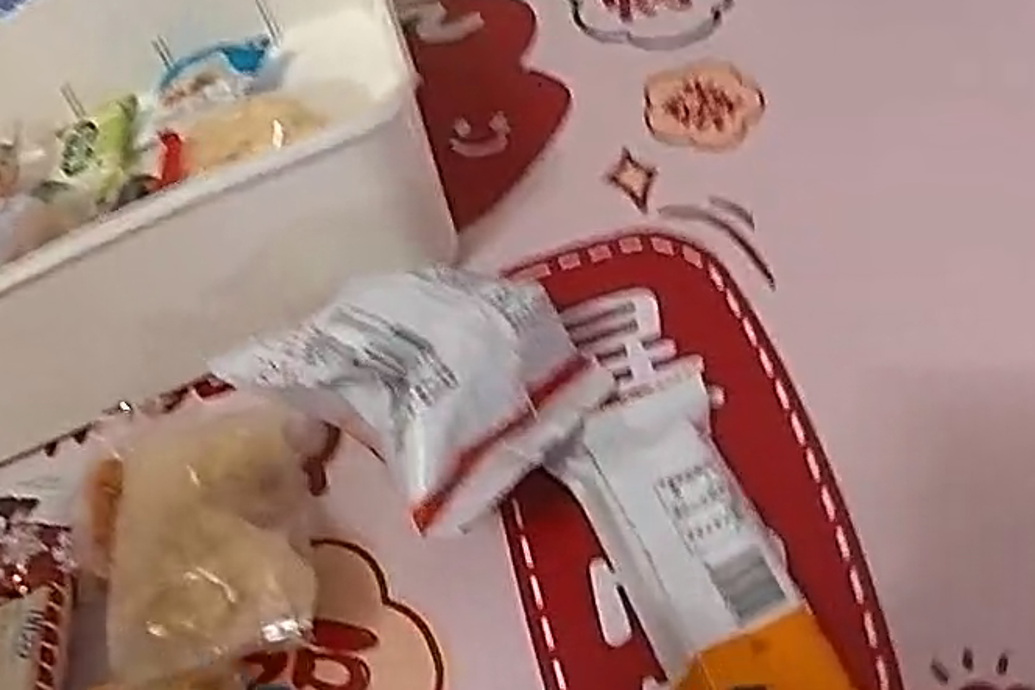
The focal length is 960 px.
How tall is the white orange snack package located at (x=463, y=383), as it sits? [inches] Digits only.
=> 2.5
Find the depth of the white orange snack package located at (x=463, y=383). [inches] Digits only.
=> 9.7
